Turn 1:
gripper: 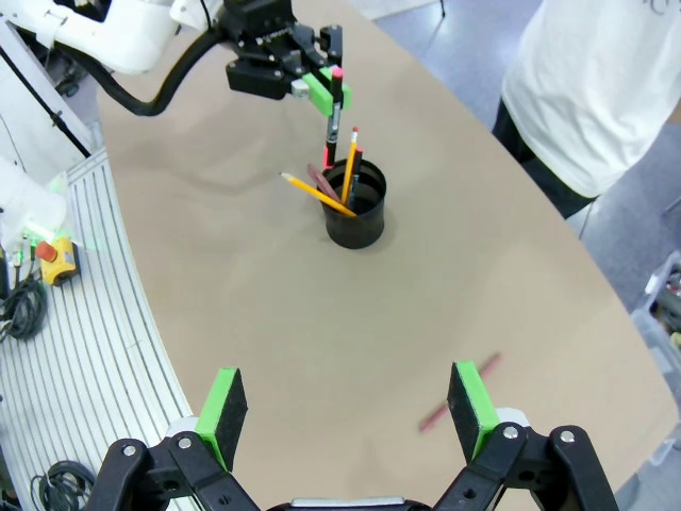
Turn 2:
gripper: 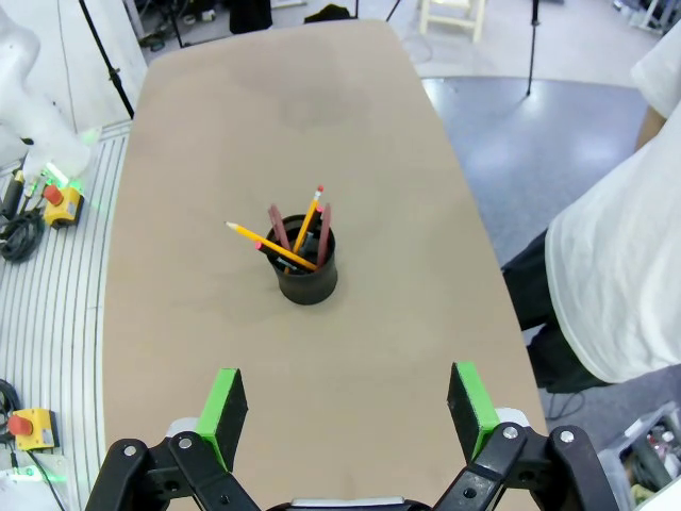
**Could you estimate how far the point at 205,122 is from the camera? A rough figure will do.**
0.68 meters.

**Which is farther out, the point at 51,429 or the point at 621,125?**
The point at 621,125.

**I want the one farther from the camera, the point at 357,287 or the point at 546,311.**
The point at 546,311.

